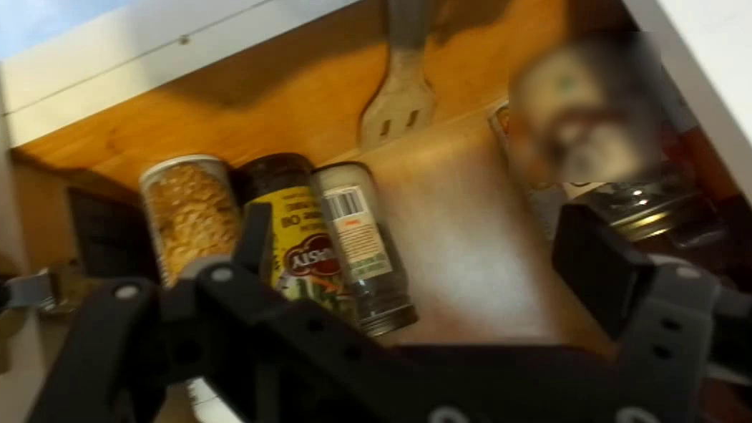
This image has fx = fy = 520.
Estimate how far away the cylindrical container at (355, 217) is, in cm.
40.7
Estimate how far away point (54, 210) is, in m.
0.276
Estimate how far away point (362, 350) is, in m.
0.086
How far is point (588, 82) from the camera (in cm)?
34.0
